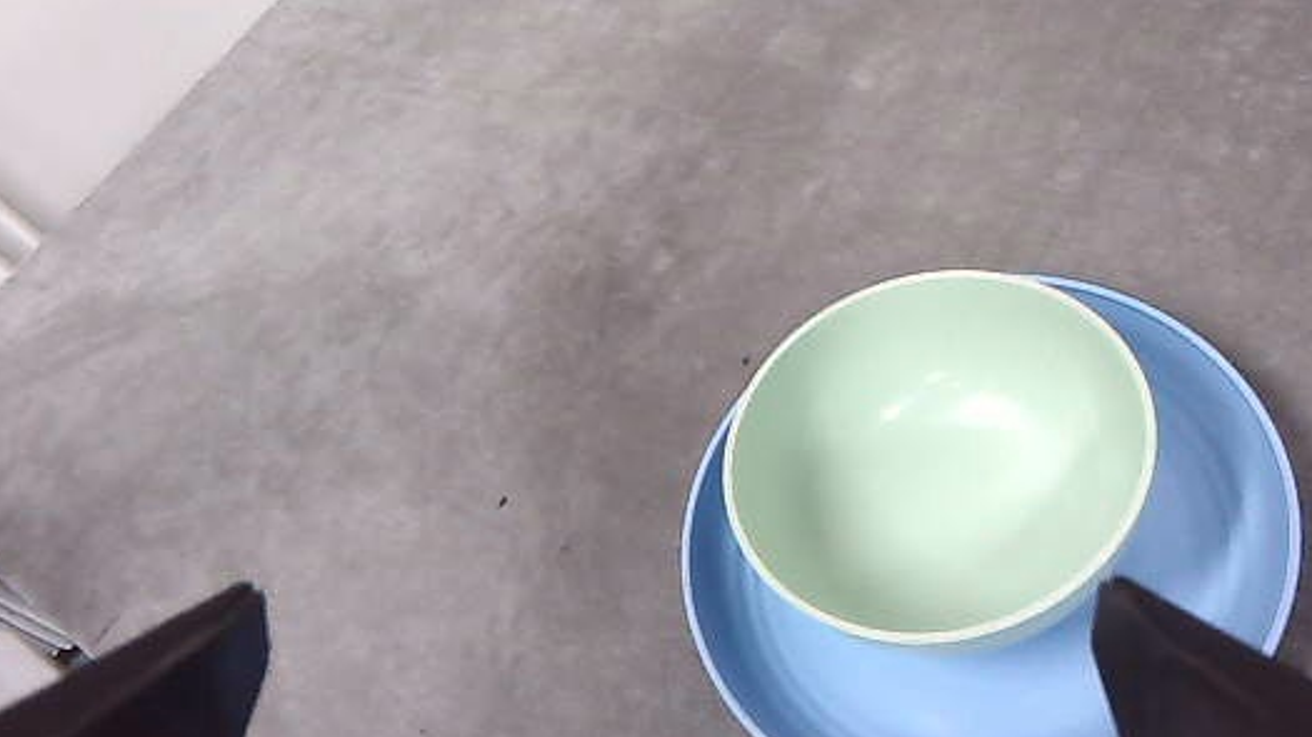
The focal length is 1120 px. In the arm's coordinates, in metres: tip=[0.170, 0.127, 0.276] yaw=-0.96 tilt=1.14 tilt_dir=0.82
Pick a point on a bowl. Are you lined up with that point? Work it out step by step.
Bowl: at (943, 458)
Where the gripper would land, going straight down: below the picture
Gap right in the picture ~ -0.004 m
Gap up in the picture ~ 0.182 m
Picture right, in the arm's axes = (cos(yaw), sin(yaw)) = (cos(-0.96), sin(-0.96)) = (0.574, -0.819)
Picture up, in the arm's axes = (-sin(yaw), cos(yaw)) = (0.819, 0.574)
Move = gap right * picture right + gap up * picture up = -0.004 * (0.574, -0.819) + 0.182 * (0.819, 0.574) = (0.147, 0.108) m
New position = tip + move = (0.170, 0.127) + (0.147, 0.108) = (0.317, 0.235) m
Distance to move = sqrt(0.147**2 + 0.108**2) = 0.182 m
Lined up (within 0.02 m)? 0.182 >= 0.02, so no
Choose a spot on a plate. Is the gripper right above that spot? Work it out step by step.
Plate: at (1210, 538)
Where the gripper would land, going straight down: below the picture
Gap right in the picture ~ 0.072 m
Gap up in the picture ~ 0.135 m
Picture right, in the arm's axes = (cos(yaw), sin(yaw)) = (cos(-0.96), sin(-0.96)) = (0.574, -0.819)
Picture up, in the arm's axes = (-sin(yaw), cos(yaw)) = (0.819, 0.574)
Move = gap right * picture right + gap up * picture up = 0.072 * (0.574, -0.819) + 0.135 * (0.819, 0.574) = (0.152, 0.019) m
New position = tip + move = (0.170, 0.127) + (0.152, 0.019) = (0.322, 0.146) m
Distance to move = sqrt(0.152**2 + 0.019**2) = 0.153 m
Lined up (within 0.02 m)? 0.153 >= 0.02, so no
